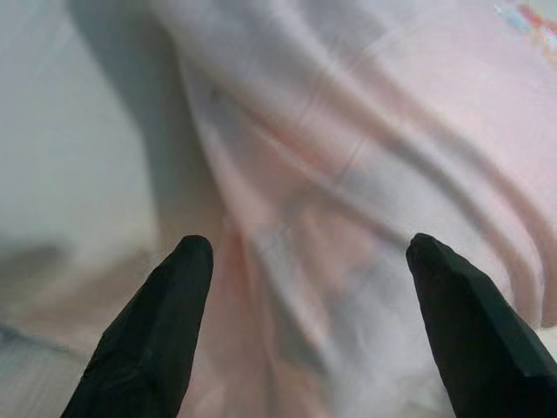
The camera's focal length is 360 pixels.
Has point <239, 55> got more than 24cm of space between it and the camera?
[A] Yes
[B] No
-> [B]
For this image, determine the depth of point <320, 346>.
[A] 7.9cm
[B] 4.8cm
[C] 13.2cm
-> [C]
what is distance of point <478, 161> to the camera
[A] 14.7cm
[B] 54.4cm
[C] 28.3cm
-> [A]
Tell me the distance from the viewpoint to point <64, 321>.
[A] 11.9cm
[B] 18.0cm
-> [B]
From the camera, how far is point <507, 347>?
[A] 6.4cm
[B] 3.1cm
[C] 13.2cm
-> [A]
